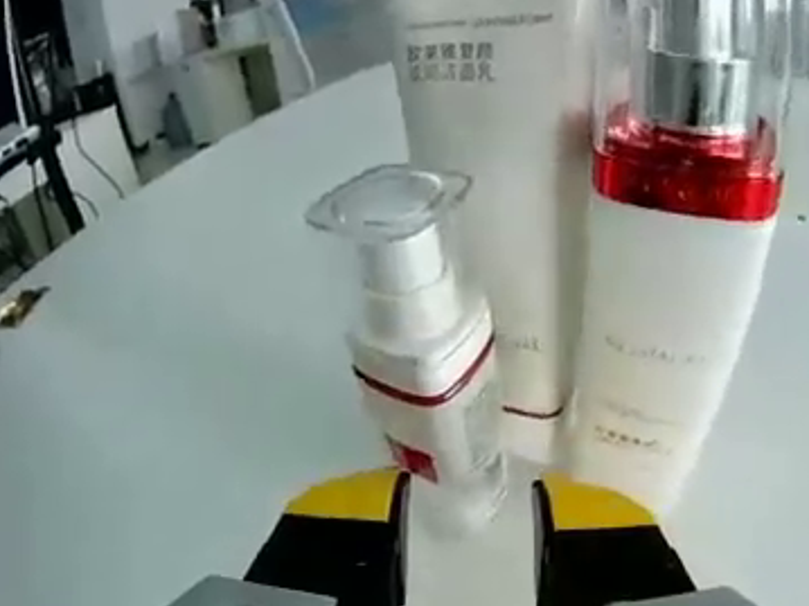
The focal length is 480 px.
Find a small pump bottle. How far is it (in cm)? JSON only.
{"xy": [420, 350], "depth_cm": 9.1}
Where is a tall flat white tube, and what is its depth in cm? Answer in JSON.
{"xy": [483, 122], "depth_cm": 10.1}
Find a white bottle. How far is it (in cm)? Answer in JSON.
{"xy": [677, 235], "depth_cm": 8.0}
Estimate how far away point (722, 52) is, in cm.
6.8
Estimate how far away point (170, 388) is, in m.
0.212
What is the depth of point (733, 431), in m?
0.161
